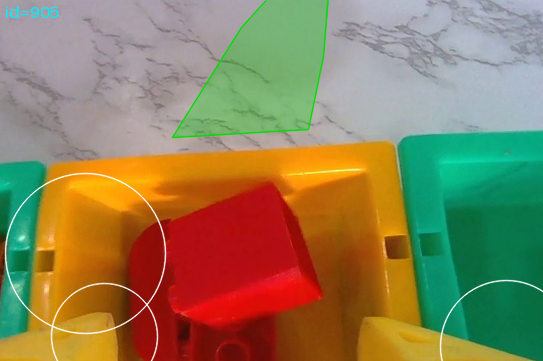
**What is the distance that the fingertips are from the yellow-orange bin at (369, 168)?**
69 mm

